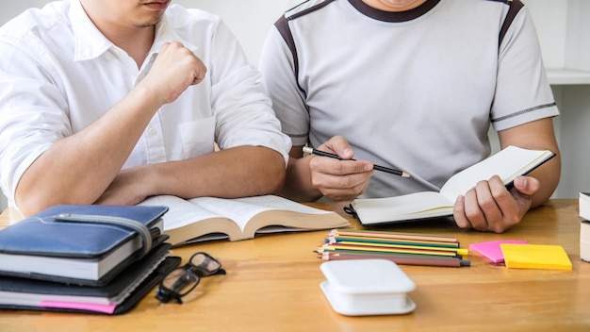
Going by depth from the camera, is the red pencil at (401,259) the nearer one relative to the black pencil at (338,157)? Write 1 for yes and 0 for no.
1
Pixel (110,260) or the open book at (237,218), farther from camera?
the open book at (237,218)
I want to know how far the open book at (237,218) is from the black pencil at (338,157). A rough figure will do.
21 centimetres
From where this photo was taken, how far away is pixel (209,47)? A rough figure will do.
166 centimetres
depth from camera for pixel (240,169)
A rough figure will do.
152 centimetres
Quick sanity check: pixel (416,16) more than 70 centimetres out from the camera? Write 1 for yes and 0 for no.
1
